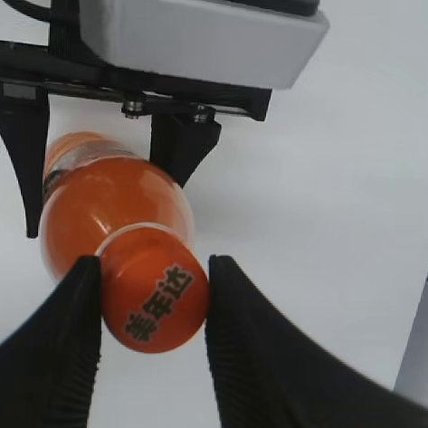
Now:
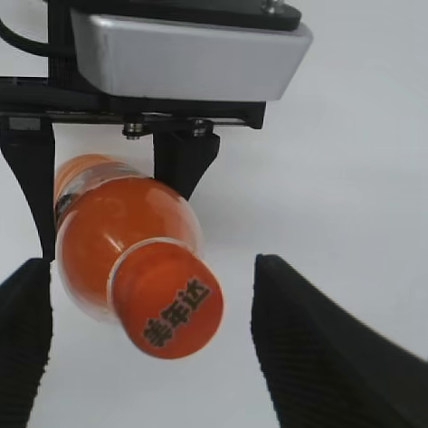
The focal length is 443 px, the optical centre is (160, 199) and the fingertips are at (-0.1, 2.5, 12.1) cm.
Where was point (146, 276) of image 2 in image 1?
[131, 262]
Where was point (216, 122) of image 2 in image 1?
[218, 110]
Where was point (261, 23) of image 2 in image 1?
[276, 5]
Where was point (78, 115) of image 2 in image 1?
[76, 88]
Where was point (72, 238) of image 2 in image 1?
[58, 215]
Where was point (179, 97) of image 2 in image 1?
[183, 75]
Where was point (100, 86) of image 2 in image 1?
[102, 54]
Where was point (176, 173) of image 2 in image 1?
[173, 158]
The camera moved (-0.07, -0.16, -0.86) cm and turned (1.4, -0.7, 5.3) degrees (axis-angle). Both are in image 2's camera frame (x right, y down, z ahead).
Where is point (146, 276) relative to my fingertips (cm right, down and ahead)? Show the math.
In image 1: (131, 262)
Lens distortion: small
Without the rotation = (131, 262) rotated by (-1.4, 0.7, -5.3) degrees = (143, 275)
Disparity in x = 143 - 146 = -3 px, too small to triangulate
Estimated depth ≈ 12.4 cm
Right of the camera = (x - centre x) * depth / focal length = (146 - 160) * 12.4 / 443 = -0.4 cm
Down from the camera = (y - centre y) * depth / focal length = (276 - 199) * 12.4 / 443 = 2.2 cm
Offset = (right, down, depth) - fingertips = (-0.4, 2.2, 12.4) - (-0.1, 2.5, 12.1) = (-0.3, -0.3, 0.3) cm
Between the fingers? yes
